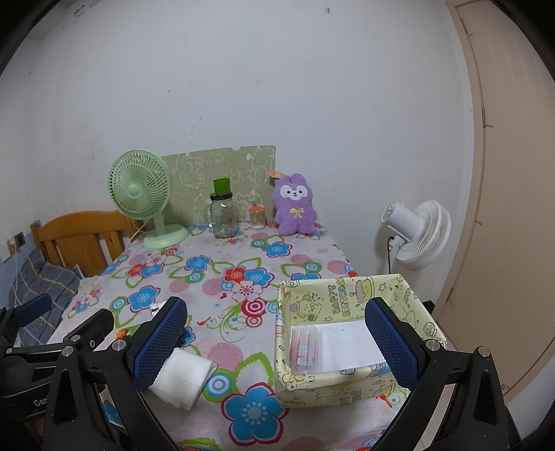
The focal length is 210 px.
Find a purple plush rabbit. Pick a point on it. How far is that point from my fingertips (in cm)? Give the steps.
Where the fingertips would meet: at (277, 296), depth ≈ 12.9 cm
Purple plush rabbit: at (291, 198), depth ≈ 67.1 cm
Forward = object depth - fingertip depth = 67.1 - 12.9 = 54.2 cm
Right of the fingertips ≈ 5.0 cm
Down from the fingertips ≈ -16.2 cm
Distance = √(forward² + right² + down²) = √(54.2² + 5.0² + (-16.2)²) = 56.8 cm
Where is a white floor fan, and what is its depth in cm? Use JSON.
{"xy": [423, 230], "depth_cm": 64.2}
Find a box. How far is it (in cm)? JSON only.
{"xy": [313, 301], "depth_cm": 30.1}
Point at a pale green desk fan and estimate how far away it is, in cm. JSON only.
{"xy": [139, 184], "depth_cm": 49.4}
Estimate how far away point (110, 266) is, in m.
0.51
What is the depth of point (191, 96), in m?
0.59
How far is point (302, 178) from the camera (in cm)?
72.6
